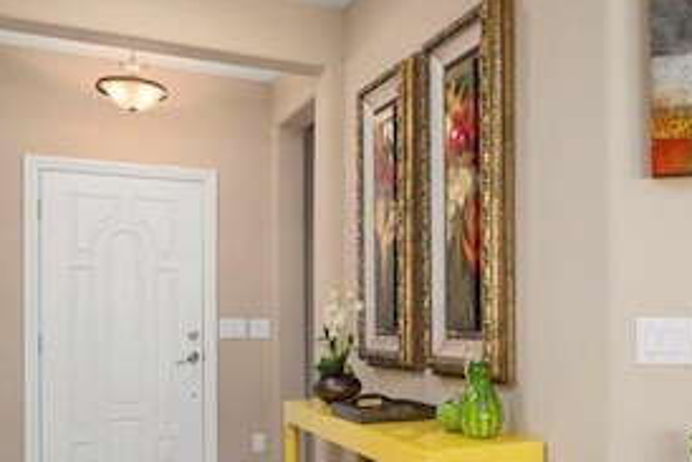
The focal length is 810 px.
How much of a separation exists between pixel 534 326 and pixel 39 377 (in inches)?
136

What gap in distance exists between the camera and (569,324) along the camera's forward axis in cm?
219

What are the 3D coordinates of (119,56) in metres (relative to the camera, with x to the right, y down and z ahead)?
(-1.23, -0.96, 5.15)

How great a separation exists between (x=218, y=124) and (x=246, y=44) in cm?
141

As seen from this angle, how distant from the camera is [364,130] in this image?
3799 mm

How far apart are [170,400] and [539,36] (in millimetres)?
3548

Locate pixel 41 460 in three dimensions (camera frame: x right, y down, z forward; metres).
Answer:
(-1.69, 1.33, 4.90)

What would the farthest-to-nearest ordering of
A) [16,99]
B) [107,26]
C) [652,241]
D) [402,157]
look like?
[16,99] > [107,26] > [402,157] > [652,241]

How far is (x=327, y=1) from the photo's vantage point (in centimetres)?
412

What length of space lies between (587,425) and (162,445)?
3.60 meters

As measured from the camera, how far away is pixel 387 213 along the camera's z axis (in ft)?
11.4

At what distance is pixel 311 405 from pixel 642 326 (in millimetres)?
1863

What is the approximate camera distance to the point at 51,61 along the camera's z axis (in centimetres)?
513

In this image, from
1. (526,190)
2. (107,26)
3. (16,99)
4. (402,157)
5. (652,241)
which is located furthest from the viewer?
(16,99)

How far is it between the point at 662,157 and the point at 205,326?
3750mm

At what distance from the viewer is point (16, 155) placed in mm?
5027

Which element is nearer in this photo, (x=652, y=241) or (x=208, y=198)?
(x=652, y=241)

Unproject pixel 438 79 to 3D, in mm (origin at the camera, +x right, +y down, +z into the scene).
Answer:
(357, -550, 3071)

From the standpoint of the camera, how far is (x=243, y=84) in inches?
217

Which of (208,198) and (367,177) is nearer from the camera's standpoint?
(367,177)

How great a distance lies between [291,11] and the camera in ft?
13.6

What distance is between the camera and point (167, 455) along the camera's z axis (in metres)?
5.12

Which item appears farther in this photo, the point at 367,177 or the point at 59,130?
the point at 59,130
